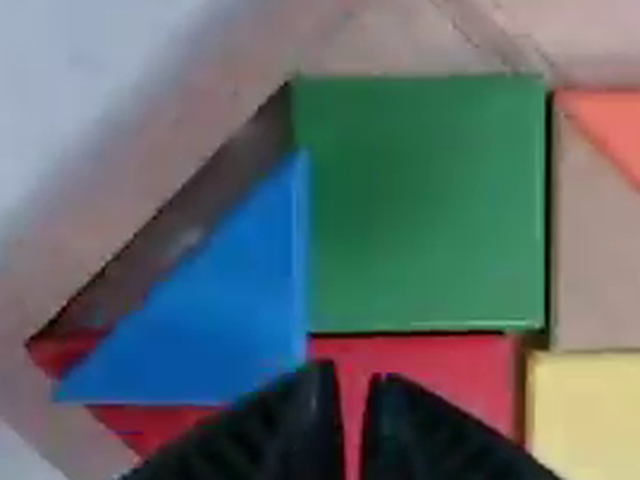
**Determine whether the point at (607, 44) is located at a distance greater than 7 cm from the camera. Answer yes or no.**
yes

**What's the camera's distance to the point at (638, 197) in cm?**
14.3 cm

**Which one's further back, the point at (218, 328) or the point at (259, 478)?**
the point at (218, 328)

